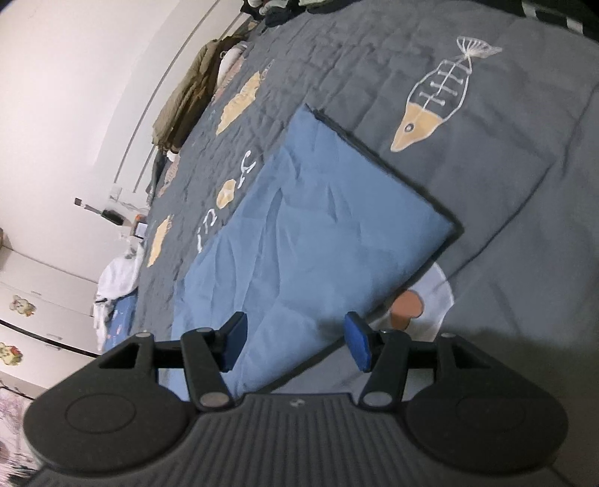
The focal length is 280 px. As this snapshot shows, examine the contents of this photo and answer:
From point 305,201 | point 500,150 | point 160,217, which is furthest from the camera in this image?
point 160,217

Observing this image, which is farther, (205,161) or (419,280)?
(205,161)

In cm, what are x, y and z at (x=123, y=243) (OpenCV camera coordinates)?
(-136.9, -6.6, 189.9)

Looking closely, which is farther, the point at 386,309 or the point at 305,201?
the point at 305,201

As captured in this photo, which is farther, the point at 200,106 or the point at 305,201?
the point at 200,106

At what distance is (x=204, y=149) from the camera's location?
782 millimetres

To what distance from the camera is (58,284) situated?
1.743 meters

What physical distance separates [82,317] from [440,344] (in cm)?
251.2

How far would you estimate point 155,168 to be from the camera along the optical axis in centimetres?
143.7

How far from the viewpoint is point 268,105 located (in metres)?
0.459

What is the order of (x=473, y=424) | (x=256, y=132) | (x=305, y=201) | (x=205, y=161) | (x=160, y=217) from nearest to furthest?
(x=473, y=424), (x=305, y=201), (x=256, y=132), (x=205, y=161), (x=160, y=217)

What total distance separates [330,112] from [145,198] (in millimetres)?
1777

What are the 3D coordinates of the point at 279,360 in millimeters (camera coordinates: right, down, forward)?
(-13, 83, 201)

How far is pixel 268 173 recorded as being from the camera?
319 millimetres

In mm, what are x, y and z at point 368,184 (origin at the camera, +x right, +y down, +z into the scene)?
(50, -47, 186)

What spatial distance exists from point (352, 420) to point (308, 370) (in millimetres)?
158

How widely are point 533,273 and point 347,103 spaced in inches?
9.77

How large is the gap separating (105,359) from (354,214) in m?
0.172

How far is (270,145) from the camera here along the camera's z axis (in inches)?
15.43

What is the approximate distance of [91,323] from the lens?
1776 millimetres

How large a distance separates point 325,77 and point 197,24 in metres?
1.365

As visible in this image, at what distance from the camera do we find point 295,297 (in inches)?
8.39

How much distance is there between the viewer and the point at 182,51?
114.2cm
